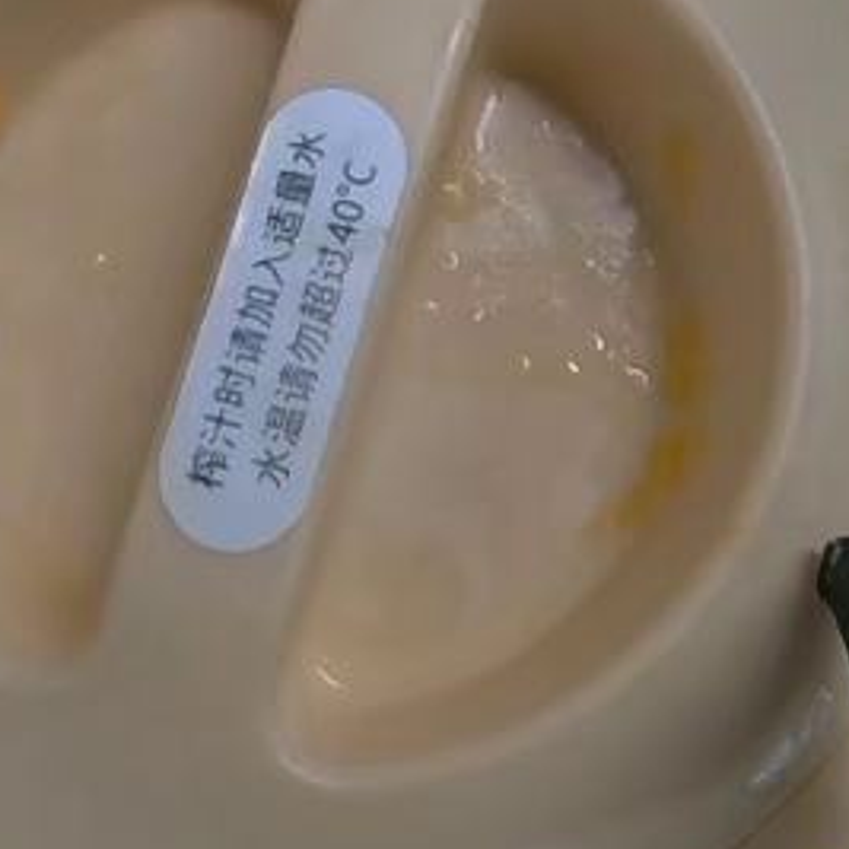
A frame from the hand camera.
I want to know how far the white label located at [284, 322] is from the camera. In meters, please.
approx. 0.101 m

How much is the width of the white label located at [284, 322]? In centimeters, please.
approx. 1.3 cm

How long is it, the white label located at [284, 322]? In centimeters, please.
approx. 4.0 cm

